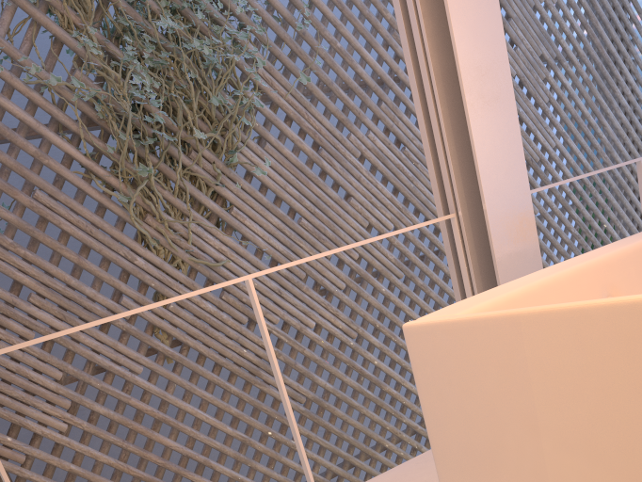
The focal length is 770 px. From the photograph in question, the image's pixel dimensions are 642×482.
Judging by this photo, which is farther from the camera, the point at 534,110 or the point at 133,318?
the point at 534,110

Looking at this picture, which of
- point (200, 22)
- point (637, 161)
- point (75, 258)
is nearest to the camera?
point (637, 161)

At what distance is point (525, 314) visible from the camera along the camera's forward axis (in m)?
1.13

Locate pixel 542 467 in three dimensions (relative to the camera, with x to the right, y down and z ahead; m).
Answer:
(0.34, 0.32, 1.15)

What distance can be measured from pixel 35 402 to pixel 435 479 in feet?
5.39

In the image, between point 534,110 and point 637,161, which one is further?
point 534,110

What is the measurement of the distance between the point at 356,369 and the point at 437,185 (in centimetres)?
178

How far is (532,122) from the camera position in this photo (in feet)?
15.4

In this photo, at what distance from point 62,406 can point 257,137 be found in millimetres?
1373

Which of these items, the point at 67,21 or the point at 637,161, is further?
the point at 67,21

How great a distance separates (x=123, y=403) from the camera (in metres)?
2.94

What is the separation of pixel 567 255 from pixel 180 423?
272 cm

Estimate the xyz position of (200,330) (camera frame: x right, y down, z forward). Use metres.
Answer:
(-0.49, 0.35, 3.27)

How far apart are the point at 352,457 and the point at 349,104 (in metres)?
1.51

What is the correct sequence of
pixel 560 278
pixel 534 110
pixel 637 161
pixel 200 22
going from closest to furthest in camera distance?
1. pixel 560 278
2. pixel 637 161
3. pixel 200 22
4. pixel 534 110

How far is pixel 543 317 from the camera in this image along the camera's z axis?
111 centimetres

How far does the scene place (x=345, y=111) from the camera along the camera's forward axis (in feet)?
12.8

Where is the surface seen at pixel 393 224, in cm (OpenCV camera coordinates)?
(34, -7, 392)

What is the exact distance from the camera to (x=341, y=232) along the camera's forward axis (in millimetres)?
3685

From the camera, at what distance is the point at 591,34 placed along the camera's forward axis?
16.9 feet

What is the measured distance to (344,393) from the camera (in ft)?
11.6

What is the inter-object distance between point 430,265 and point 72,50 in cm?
313

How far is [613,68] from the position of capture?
5.27 metres
